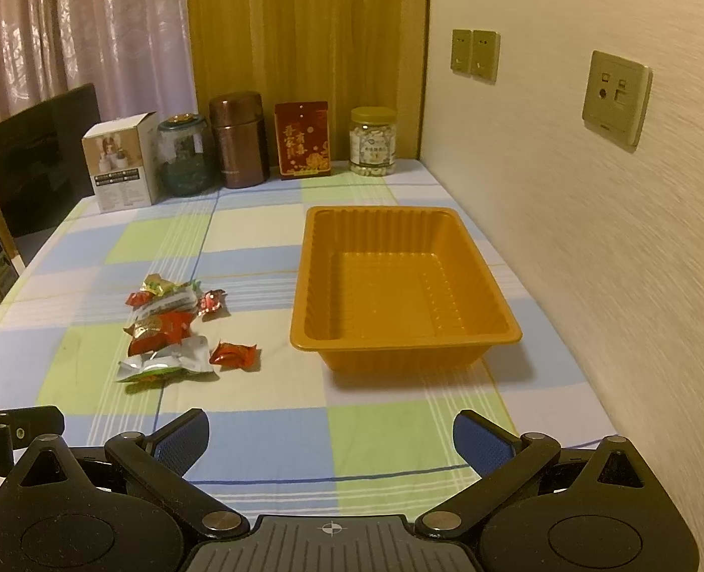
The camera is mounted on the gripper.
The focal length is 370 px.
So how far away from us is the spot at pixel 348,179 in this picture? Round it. ~76 centimeters
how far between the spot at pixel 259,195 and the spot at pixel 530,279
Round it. ~51 centimeters
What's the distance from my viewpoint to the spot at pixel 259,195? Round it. ~71 centimeters
